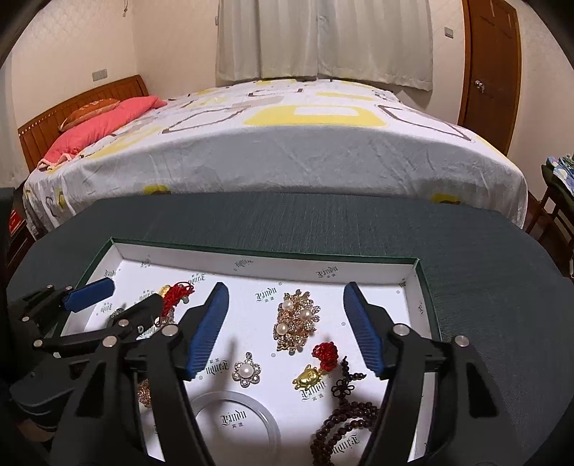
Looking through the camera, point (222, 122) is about 40.9 cm away.
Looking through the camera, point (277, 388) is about 12.6 cm away.
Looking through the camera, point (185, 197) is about 36.4 cm away.
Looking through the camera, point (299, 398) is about 11.9 cm away.
